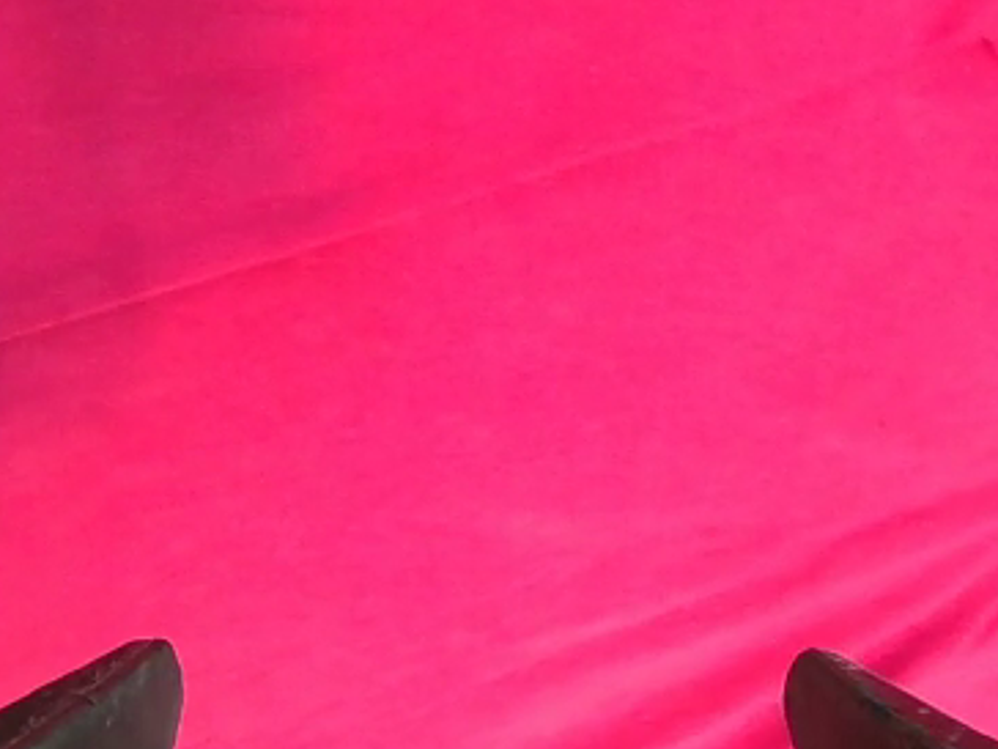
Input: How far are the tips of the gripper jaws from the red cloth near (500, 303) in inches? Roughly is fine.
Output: 4 inches.
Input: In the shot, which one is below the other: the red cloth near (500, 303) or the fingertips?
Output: The fingertips.
